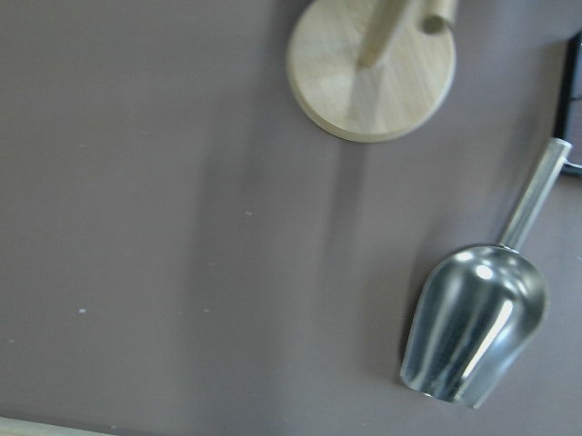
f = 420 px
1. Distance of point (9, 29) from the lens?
395 mm, roughly.
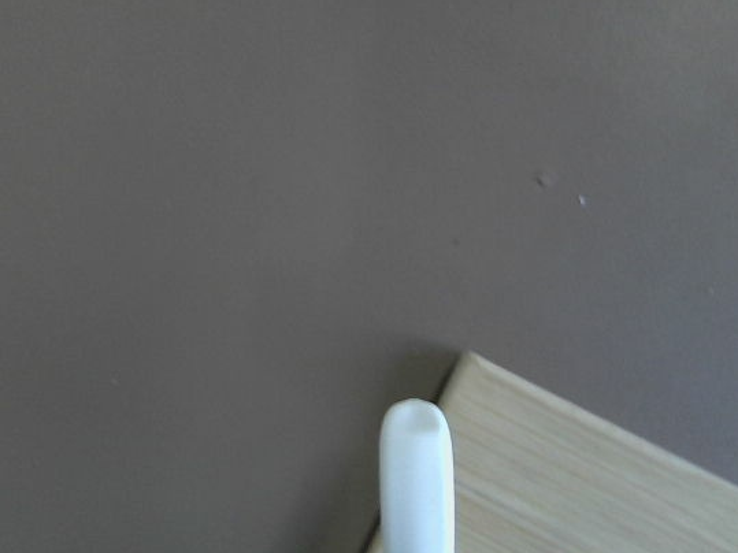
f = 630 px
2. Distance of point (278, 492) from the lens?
258 mm, roughly.
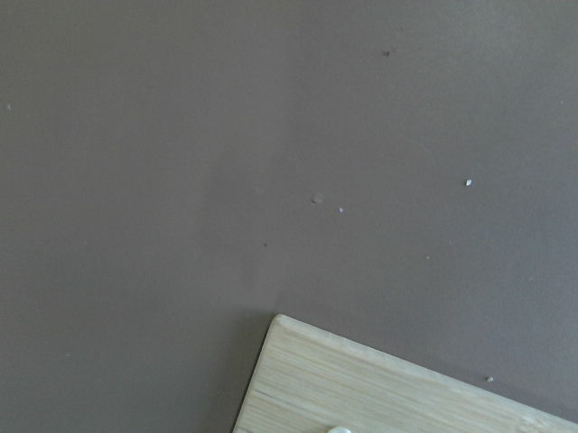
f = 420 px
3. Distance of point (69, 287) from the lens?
265 mm, roughly.
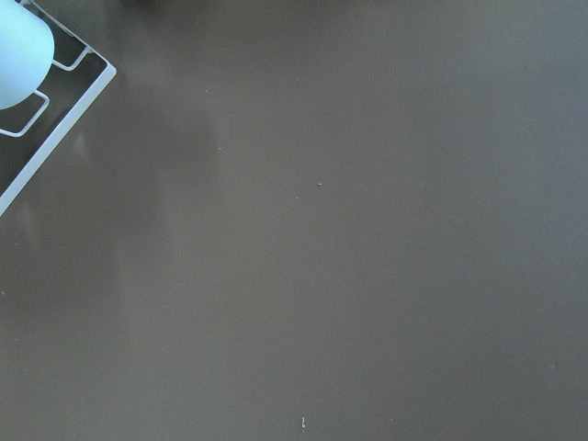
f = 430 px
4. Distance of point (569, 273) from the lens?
336 mm, roughly.
